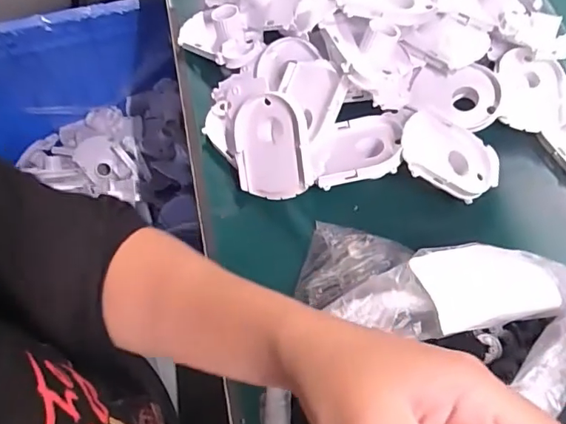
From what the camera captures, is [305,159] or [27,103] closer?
[305,159]

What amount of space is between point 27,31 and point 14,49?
0.126ft

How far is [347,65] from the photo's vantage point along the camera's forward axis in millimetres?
397

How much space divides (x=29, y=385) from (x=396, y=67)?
34.3 cm

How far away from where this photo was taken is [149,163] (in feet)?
2.667

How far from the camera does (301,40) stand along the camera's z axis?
0.456 metres

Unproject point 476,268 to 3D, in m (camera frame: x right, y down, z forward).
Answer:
(0.129, 0.038, 0.330)

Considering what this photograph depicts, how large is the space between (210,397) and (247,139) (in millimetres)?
298

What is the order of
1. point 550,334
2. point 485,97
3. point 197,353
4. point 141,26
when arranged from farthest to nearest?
point 141,26 > point 485,97 > point 550,334 > point 197,353

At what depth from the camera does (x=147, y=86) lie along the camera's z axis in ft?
2.809

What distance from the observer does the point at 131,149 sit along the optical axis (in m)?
0.829

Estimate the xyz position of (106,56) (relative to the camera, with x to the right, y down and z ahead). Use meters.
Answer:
(-0.285, -0.251, 0.802)

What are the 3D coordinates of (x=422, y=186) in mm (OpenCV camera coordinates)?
(117, -21, 416)

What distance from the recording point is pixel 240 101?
1.388 ft

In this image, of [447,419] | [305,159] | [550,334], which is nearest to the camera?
[447,419]

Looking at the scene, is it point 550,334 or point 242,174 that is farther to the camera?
point 242,174

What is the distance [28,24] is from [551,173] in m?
0.698

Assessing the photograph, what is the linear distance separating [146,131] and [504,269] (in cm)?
68.9

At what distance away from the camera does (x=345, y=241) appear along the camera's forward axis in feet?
1.296

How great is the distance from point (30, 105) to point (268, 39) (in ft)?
1.784

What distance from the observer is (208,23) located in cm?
51.7

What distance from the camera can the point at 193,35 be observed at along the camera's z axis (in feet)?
1.662

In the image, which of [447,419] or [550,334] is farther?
[550,334]
